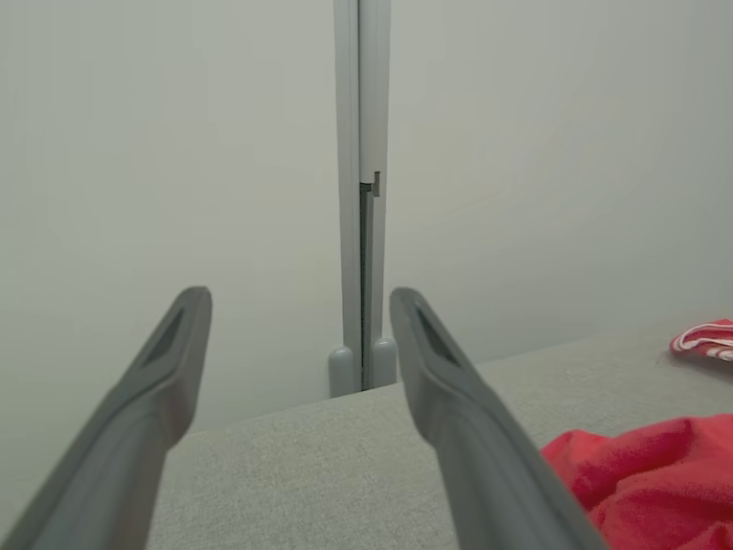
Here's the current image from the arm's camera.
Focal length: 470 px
Compare the surface at (82, 264) with the surface at (571, 292): which one is closer to the camera? Of the two, the surface at (82, 264) and the surface at (571, 292), the one nearest the camera is the surface at (82, 264).
I'd like the distance from the camera to the surface at (372, 258). Roughly is fine. In camera coordinates, the surface at (372, 258) has a depth of 67 cm.
Find the distance between the surface at (257, 521) and the surface at (1, 8). Roughly is fine. Measured point to point, the surface at (257, 521) and the surface at (1, 8) are 52 cm apart.
The surface at (257, 521) vs the surface at (1, 8), which is nearer the lens? Comparing the surface at (257, 521) with the surface at (1, 8), the nearer to the camera is the surface at (257, 521).
How far is the surface at (141, 293) from where the picture was taken? Roughly is fine. The depth of the surface at (141, 293) is 56 cm.
Are the camera and the surface at (356, 283) separated by more than 30 cm? Reply YES or NO. YES
Determine the distance from the surface at (141, 293) to the surface at (571, 292). Roughly is fine. A straight line from the surface at (141, 293) to the surface at (571, 292) would be 68 cm long.
